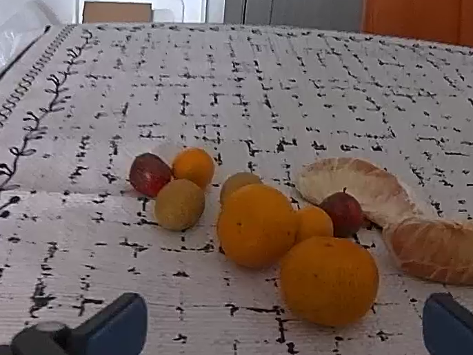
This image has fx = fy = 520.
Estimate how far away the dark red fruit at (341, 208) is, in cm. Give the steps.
True size ≈ 2.4 cm
Endpoints: (334, 194), (354, 233)
Apparent size = √((354 - 334)² + (233 - 194)²) = 44 px
Depth = focal length × true size / apparent size = 520 × 2.4 / 44 = 28.4 cm
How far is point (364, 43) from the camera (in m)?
0.599
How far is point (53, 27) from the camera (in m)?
0.539
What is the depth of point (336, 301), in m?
0.211
